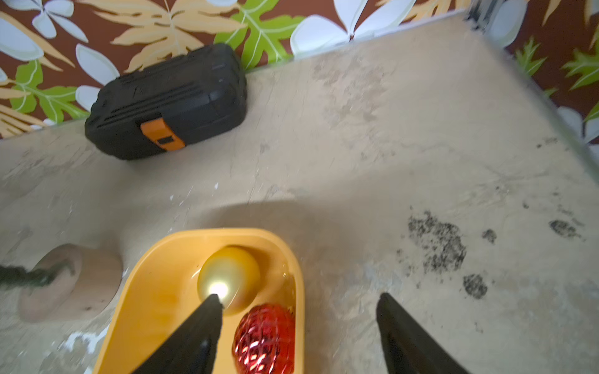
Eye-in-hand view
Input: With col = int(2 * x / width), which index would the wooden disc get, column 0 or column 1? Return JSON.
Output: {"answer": "column 0"}
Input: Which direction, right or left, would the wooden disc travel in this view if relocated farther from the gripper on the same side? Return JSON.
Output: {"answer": "left"}
